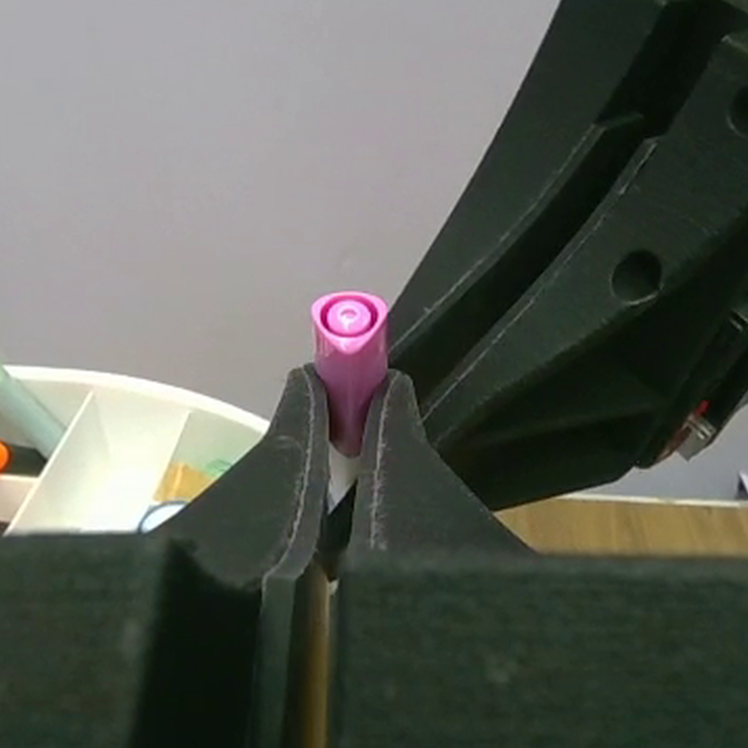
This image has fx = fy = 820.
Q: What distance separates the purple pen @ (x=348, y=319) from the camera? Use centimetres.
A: 13.0 centimeters
